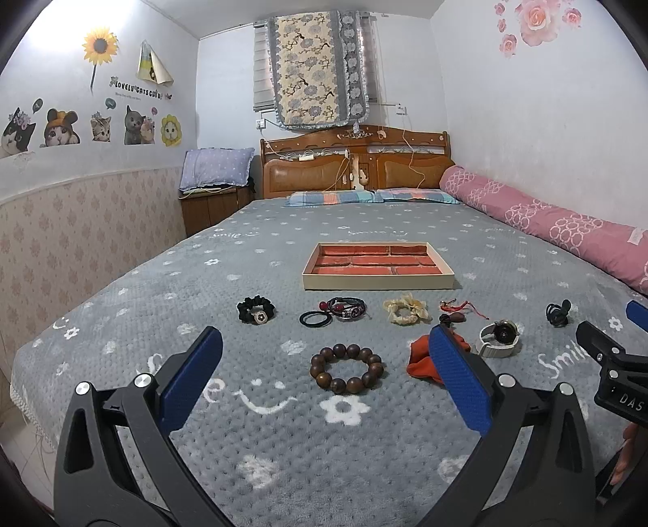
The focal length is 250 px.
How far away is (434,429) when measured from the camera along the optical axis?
0.196m

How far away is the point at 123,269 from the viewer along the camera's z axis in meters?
1.290

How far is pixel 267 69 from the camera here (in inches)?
74.23

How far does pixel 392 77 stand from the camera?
1.899 m

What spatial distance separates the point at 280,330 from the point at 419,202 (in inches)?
63.69

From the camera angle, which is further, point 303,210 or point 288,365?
point 303,210

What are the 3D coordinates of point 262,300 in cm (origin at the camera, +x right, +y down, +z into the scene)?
(-11.6, 8.0, 45.8)

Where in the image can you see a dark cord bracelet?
(346,308)

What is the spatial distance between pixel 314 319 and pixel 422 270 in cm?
31.8

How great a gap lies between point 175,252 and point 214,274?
35.0cm

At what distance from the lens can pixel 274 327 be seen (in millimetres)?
409

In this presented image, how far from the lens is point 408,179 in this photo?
204.7 centimetres

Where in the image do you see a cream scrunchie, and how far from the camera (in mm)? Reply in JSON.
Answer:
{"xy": [406, 311], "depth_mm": 437}

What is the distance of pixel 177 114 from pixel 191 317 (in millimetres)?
2281

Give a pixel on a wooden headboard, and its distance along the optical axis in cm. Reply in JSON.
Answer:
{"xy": [357, 170], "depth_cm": 209.9}

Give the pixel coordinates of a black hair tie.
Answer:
(315, 318)

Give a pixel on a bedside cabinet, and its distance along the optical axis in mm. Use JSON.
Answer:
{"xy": [211, 207], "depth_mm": 1989}

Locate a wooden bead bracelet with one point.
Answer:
(347, 367)

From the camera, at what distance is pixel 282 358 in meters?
0.333

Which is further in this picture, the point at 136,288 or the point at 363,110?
the point at 363,110

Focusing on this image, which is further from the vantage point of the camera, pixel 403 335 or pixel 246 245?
pixel 246 245

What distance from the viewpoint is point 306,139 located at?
7.013 ft

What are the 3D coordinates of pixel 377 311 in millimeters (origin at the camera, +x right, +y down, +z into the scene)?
(98, 98, 445)
